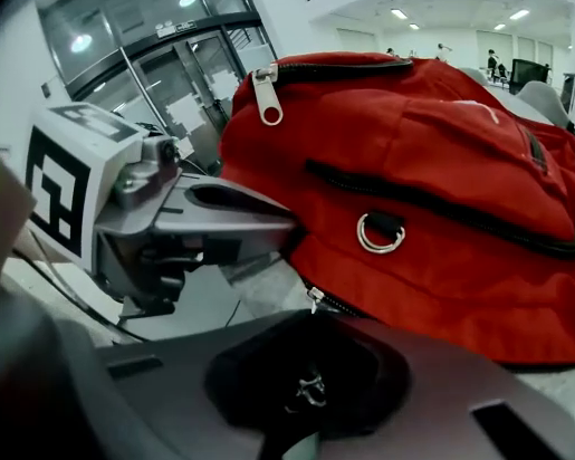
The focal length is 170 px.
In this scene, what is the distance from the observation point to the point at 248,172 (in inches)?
6.66

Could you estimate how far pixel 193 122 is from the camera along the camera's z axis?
2.27 metres

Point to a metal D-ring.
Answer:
[381, 235]

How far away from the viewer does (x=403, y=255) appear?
9.1 cm

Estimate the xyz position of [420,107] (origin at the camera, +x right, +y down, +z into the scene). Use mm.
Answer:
(77, -75, 68)

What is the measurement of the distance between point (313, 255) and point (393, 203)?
68 millimetres

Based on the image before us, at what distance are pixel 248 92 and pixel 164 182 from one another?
8.8 centimetres

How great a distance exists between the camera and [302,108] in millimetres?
93

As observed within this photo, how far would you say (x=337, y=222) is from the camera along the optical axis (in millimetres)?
121

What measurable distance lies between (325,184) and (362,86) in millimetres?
79

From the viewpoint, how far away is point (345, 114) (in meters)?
0.09

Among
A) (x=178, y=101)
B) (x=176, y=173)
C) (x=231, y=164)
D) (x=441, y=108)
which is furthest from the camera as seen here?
(x=178, y=101)

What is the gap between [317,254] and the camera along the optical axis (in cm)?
12.3

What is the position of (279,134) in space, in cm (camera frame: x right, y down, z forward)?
(-0.7, -6.6, 10.7)

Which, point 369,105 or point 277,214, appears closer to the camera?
point 369,105

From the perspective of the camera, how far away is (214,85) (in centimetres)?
220.7

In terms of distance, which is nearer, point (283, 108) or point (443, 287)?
point (443, 287)
